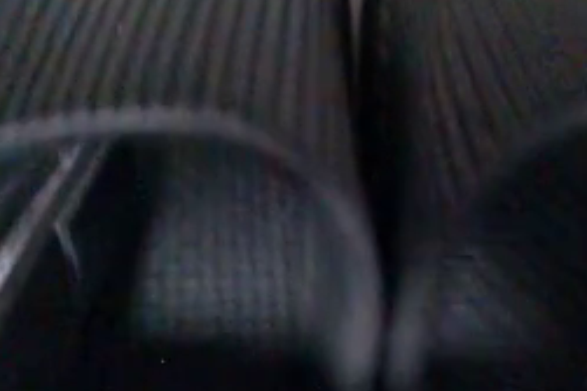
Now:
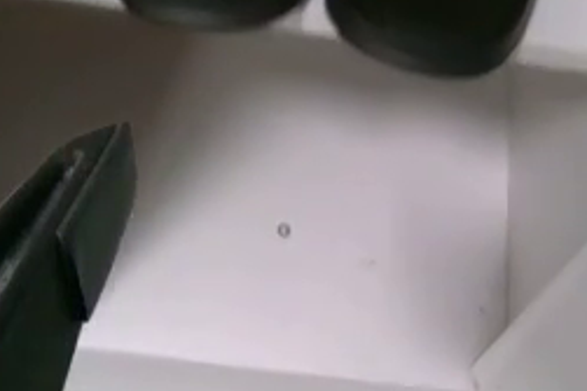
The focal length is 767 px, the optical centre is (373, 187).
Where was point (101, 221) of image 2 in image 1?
on the gripper
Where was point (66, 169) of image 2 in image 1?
on the gripper
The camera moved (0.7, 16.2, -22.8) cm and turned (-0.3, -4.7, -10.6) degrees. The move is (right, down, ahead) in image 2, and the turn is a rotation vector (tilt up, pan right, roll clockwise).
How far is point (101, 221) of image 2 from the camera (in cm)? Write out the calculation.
In image 1: it moves with the camera, so can't triangulate
Depth by eye ≈ 11.1 cm
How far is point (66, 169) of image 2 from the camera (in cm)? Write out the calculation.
In image 1: it moves with the camera, so can't triangulate
Depth by eye ≈ 10.6 cm
